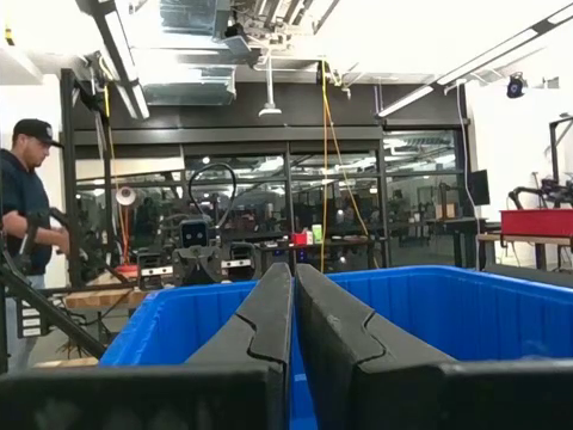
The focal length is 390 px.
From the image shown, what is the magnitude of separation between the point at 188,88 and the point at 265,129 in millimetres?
1160

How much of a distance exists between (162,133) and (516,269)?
161.45 inches

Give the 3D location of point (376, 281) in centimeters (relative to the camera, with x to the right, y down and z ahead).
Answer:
(13.6, 10.0, 60.1)

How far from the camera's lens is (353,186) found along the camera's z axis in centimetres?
516.4

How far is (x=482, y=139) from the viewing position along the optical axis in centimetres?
504.9

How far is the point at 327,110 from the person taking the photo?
16.874 feet

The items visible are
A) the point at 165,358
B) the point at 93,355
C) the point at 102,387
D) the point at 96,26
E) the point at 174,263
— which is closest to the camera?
the point at 102,387

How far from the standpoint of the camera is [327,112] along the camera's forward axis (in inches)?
202.83

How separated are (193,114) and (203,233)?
15.247 ft

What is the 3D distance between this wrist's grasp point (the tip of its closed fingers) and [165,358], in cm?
43.9

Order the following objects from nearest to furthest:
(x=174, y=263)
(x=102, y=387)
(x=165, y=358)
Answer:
(x=102, y=387), (x=165, y=358), (x=174, y=263)

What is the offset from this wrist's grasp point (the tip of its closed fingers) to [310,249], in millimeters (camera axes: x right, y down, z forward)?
(273, 376, 4458)

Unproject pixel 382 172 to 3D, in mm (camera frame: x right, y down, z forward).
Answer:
(1250, -557, 5182)

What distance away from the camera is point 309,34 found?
3631 mm

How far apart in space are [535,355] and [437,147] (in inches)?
211.48

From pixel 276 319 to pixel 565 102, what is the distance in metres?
5.41

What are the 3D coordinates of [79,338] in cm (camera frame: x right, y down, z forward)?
(-37.9, 22.6, 68.5)

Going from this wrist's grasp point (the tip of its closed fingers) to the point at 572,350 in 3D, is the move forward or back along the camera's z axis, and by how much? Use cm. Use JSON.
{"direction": "forward", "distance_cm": 27.6}

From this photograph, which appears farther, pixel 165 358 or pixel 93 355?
pixel 93 355

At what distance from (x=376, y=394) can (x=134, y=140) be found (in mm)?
5192

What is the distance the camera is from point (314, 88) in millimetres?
5213

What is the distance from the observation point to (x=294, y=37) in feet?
12.27

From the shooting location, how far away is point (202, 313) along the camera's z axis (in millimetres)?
537

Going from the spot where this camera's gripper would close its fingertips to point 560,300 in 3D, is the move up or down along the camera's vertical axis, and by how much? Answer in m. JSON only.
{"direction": "down", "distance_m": 0.067}

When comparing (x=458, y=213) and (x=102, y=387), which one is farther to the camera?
(x=458, y=213)

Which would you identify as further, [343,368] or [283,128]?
[283,128]

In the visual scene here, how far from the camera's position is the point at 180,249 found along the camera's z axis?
1.986 feet
